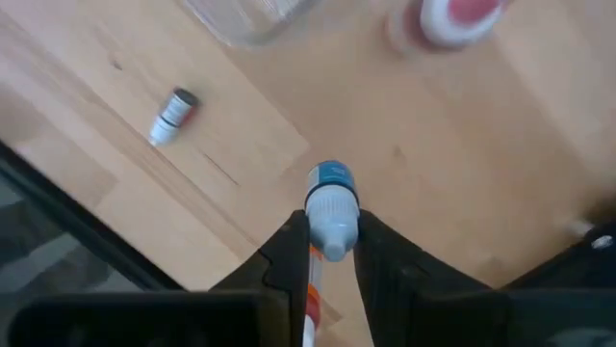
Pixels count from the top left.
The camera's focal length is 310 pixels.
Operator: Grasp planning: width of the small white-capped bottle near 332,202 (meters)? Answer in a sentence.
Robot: The real-world width of the small white-capped bottle near 332,202 is close to 0.017m.
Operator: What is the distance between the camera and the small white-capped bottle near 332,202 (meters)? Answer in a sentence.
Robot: The small white-capped bottle near 332,202 lies at roughly 0.096m from the camera.
